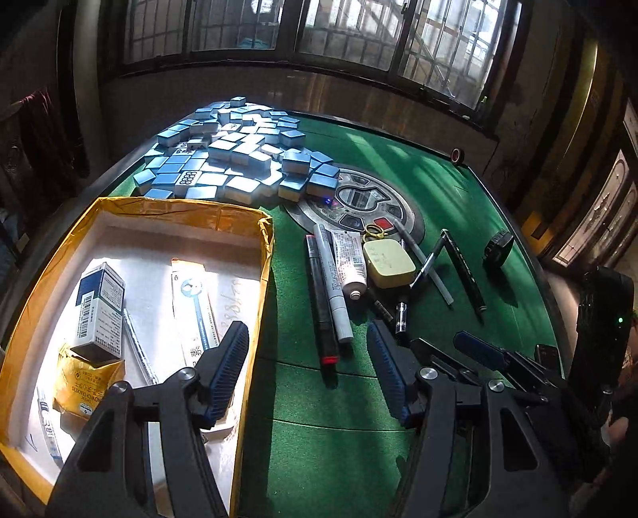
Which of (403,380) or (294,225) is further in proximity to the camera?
(294,225)

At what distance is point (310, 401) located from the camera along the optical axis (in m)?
0.173

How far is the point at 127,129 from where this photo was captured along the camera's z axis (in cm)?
112.8

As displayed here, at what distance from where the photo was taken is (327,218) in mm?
317

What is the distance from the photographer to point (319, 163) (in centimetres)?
37.6

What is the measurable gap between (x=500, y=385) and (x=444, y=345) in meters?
0.183

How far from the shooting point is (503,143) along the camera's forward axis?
106.1 cm

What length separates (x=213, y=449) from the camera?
12.5 cm

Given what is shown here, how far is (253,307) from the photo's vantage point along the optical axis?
0.202 metres

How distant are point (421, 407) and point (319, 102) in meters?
1.402

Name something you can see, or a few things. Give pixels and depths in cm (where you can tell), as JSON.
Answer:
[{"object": "yellow-lined box", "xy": [265, 255], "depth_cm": 20.1}, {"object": "thin pen", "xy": [138, 345], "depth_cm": 15.6}, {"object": "blue-and-white carton", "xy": [102, 307], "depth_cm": 13.7}, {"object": "snack packet", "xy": [86, 385]}, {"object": "long white carton", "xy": [195, 311], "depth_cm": 18.4}]

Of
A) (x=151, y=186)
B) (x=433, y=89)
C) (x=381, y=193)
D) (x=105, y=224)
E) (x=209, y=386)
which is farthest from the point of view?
(x=433, y=89)

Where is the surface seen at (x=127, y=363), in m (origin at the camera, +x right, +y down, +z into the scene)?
(-0.150, 0.080, 0.146)

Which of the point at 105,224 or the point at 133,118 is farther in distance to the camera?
the point at 133,118

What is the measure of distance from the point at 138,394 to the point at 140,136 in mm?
1821

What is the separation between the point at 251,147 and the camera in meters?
0.342

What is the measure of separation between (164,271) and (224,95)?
1.359 meters

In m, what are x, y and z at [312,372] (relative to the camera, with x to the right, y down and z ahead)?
(0.001, 0.088, 0.190)
